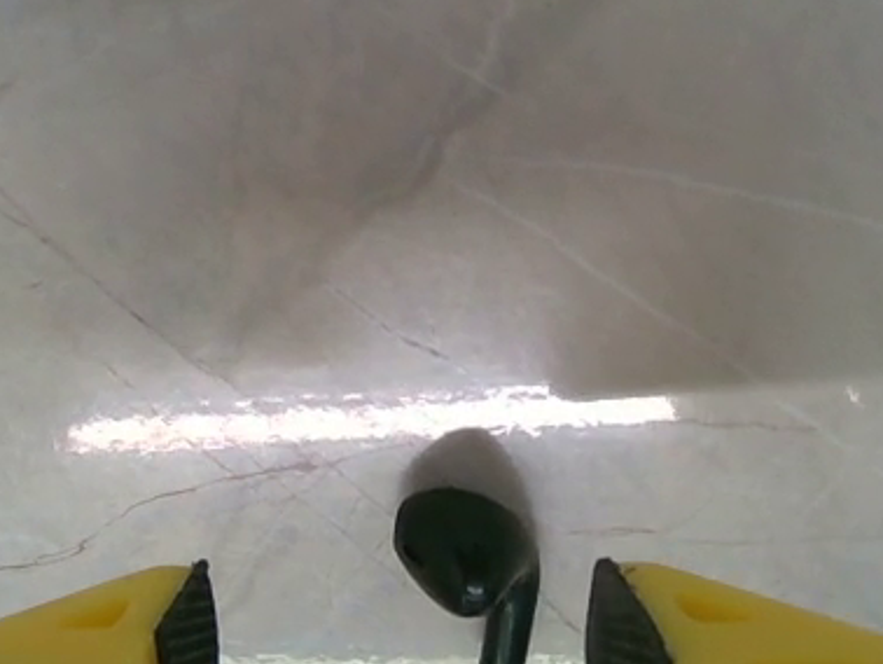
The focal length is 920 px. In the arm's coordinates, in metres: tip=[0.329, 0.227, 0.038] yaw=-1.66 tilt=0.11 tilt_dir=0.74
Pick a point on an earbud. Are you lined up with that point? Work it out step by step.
Earbud: pixel (473, 555)
Where the gripper would land: (415, 465)
Gap right in the picture ≈ 0.008 m
Gap up in the picture ≈ -0.006 m
Picture right, in the arm's axes = (cos(yaw), sin(yaw)) = (cos(-1.66), sin(-1.66)) = (-0.089, -0.996)
Picture up, in the arm's axes = (-sin(yaw), cos(yaw)) = (0.996, -0.089)
Move = gap right × picture right + gap up × picture up = 0.008 × (-0.089, -0.996) + (-0.006) × (0.996, -0.089) = (-0.007, -0.007) m
New position = tip + move = (0.329, 0.227) + (-0.007, -0.007) = (0.322, 0.220) m
Distance to move = √((-0.007)² + (-0.007)²) = 0.010 m
Lined up (within 0.02 m)? 0.010 < 0.02, so yes
